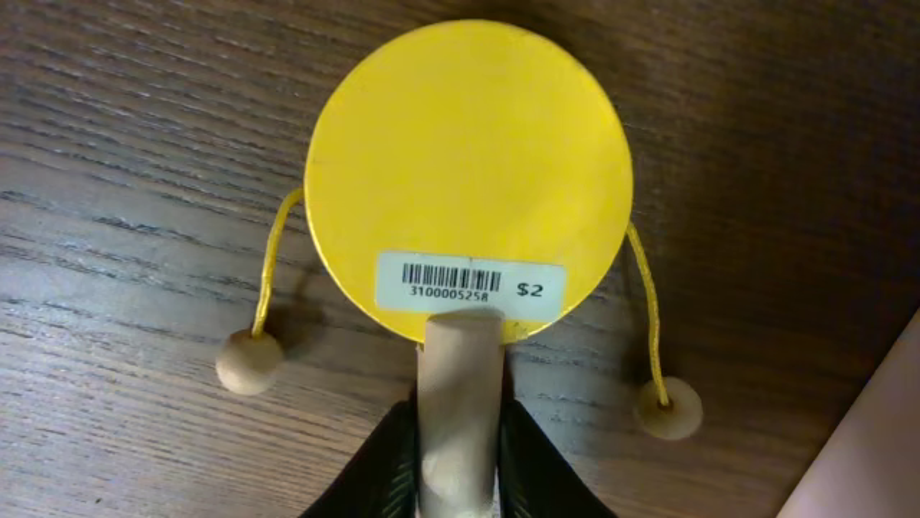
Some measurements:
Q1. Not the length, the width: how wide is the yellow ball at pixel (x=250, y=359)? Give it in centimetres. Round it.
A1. About 1 cm, judging by the image.

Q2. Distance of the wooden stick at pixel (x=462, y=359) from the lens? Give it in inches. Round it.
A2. Looks like 3 in.

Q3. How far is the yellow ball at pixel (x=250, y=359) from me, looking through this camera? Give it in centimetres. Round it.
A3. It's roughly 9 cm from the lens.

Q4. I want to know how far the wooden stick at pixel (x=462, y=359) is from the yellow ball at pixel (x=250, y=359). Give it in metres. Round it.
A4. Around 0.04 m.

